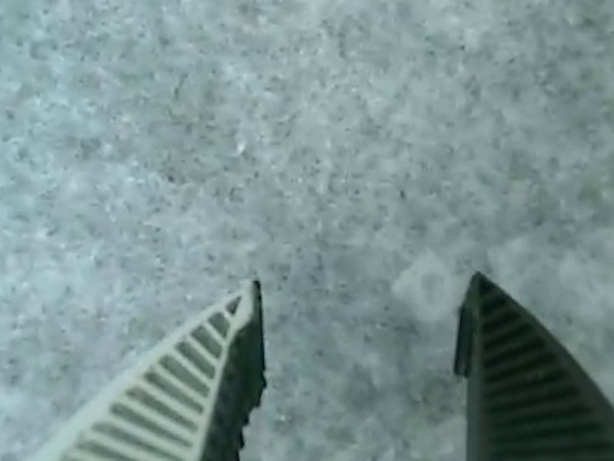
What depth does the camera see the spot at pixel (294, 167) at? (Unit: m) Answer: It's about 0.142 metres away.
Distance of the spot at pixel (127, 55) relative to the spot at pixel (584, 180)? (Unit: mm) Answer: About 99 millimetres apart.
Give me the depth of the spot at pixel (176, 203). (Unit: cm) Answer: That's 14.2 centimetres.
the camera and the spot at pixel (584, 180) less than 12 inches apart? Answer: Yes.
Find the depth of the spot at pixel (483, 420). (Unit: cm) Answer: That's 9.6 centimetres.
